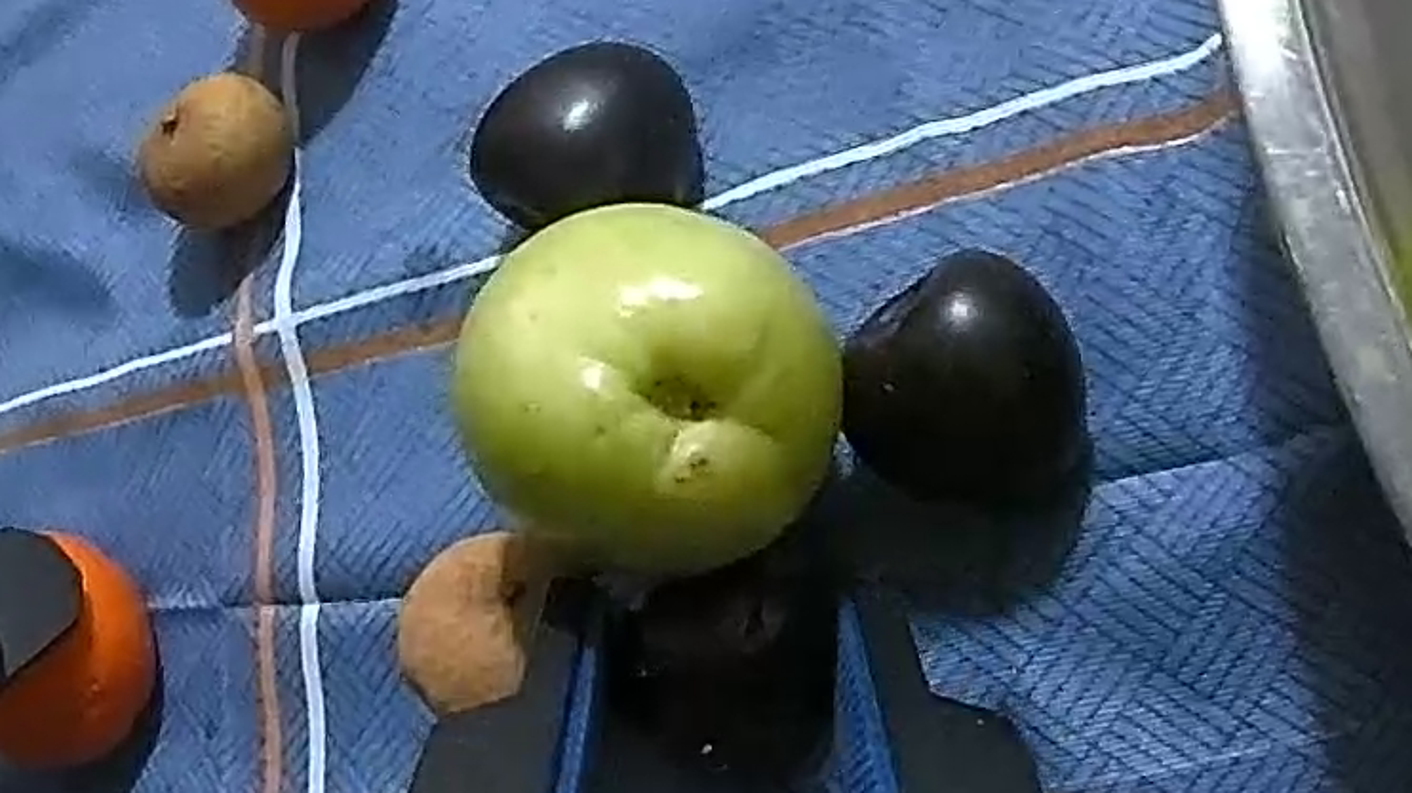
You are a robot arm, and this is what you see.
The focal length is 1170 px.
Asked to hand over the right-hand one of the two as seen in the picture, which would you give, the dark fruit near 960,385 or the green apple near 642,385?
the dark fruit
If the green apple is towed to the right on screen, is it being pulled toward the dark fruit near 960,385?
yes
